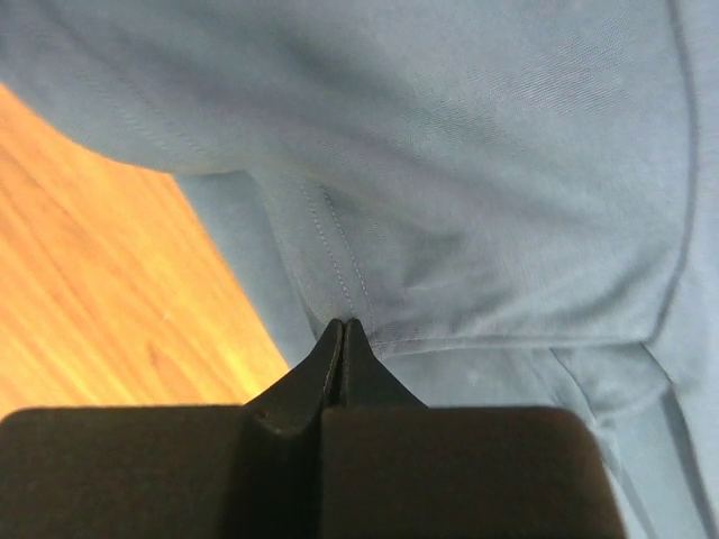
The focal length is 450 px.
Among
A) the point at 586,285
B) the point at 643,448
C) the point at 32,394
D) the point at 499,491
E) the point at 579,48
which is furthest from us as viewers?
the point at 32,394

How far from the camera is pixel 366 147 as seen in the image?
0.409 feet

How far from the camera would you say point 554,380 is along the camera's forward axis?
0.495 ft

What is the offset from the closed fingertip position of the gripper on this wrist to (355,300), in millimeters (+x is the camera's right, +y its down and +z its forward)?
(3, -10, 1)

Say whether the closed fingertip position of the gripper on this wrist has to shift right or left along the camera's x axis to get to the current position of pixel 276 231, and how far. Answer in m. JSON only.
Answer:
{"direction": "left", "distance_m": 0.023}

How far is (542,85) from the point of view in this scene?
111 mm

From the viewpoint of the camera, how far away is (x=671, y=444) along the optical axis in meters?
0.16

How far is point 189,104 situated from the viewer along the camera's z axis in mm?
120

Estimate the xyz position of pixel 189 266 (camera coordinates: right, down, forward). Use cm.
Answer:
(-6.8, -0.2, 17.3)

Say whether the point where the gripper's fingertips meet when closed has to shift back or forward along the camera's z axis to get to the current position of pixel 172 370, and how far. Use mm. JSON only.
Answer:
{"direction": "forward", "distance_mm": 44}

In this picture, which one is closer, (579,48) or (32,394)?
(579,48)

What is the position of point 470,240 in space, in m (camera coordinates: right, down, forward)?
(0.032, -0.009, 0.132)

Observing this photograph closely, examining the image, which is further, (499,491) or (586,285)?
(586,285)

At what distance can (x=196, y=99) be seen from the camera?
0.394ft

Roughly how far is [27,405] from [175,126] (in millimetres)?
179

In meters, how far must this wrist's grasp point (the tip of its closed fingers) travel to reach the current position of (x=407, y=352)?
0.03

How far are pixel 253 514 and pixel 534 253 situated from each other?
4.31 inches

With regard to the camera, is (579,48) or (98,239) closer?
(579,48)

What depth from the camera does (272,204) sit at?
143 mm

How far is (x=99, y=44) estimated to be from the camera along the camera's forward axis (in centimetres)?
11.6

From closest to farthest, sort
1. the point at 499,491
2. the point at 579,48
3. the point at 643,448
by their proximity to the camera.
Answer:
1. the point at 499,491
2. the point at 579,48
3. the point at 643,448

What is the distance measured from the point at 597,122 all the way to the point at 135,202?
0.512ft

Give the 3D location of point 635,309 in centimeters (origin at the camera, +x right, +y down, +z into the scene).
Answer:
(8.2, 1.1, 13.2)

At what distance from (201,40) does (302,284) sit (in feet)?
0.26

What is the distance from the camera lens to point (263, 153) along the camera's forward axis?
12.8 centimetres

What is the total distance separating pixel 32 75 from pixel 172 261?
0.08 m

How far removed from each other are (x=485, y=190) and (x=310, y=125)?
5.3 cm
